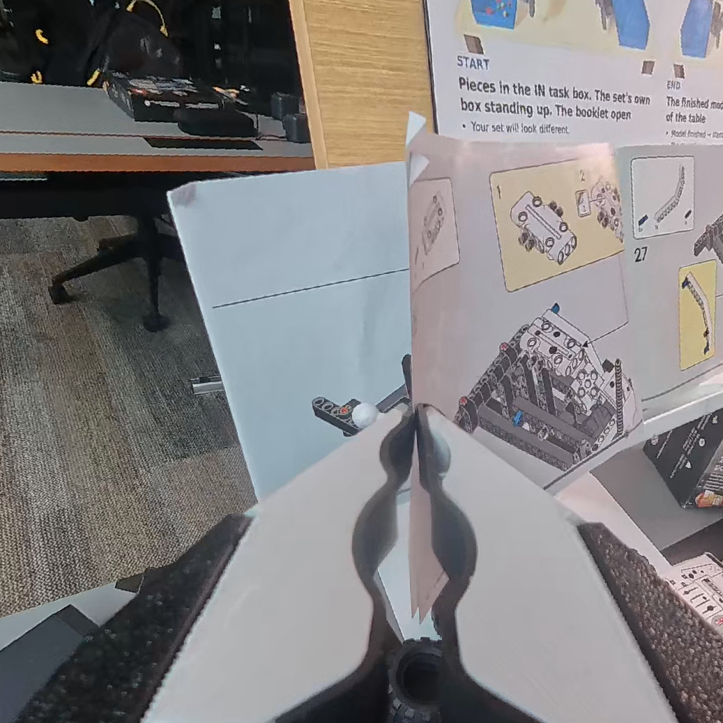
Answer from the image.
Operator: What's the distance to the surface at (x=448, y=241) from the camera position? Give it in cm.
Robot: 17.2
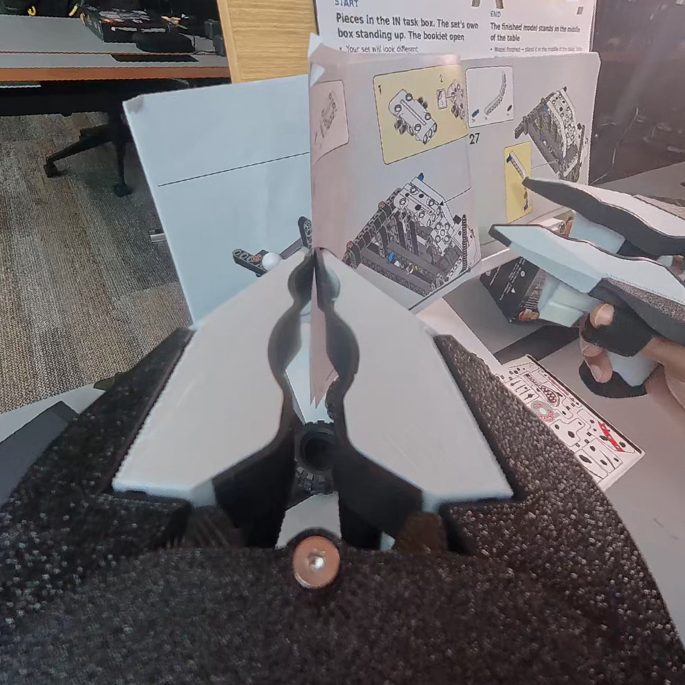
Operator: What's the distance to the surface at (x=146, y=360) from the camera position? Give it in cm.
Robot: 8.6
